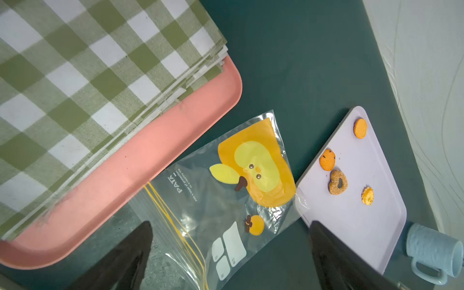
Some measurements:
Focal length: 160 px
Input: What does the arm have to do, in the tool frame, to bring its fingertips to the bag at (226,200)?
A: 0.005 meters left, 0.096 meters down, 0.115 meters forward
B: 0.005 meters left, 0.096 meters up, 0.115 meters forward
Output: A: 0.005 meters left, 0.096 meters down, 0.115 meters forward
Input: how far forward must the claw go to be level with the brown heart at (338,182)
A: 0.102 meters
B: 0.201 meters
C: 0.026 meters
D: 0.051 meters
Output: B: 0.201 meters
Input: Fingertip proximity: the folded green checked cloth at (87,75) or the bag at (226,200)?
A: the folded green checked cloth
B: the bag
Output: B: the bag
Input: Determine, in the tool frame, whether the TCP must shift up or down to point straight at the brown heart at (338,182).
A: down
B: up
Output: A: down
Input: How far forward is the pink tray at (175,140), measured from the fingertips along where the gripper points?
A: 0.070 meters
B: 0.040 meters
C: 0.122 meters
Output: C: 0.122 meters
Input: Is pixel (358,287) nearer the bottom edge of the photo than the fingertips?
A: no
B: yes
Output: B: yes
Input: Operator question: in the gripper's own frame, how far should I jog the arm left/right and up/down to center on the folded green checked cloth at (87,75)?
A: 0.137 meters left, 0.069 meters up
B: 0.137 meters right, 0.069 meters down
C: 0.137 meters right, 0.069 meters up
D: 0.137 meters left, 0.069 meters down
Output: A: 0.137 meters left, 0.069 meters up
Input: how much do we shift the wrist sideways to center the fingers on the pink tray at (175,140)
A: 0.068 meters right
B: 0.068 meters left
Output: B: 0.068 meters left
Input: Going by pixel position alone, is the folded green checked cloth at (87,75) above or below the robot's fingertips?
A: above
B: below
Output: A: above
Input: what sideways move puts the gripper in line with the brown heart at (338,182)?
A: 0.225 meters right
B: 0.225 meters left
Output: A: 0.225 meters right
